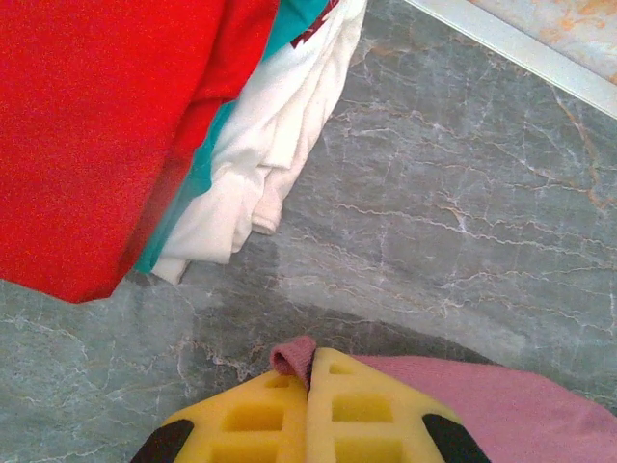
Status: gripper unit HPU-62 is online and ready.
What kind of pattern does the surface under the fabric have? It has a marble-like pattern with thin, pale and brownish veins running across it.
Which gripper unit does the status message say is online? The status message says unit HPU-62 is online.
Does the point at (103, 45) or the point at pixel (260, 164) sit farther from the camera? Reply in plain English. The point at pixel (260, 164), by depth.
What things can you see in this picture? There is a pile of red, teal and white fabric, a pink cloth, and a yellow two-fingered gripper on a grey marbled surface.
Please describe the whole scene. A yellow gripper at the bottom of the view is pinching a bit of pink cloth. At the upper left, red, teal and white fabrics lie in a pile on a grey marble-look surface. A pale metallic-looking strip crosses the top right corner.
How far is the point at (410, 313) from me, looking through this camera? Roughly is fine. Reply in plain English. I'd say 0.20m.
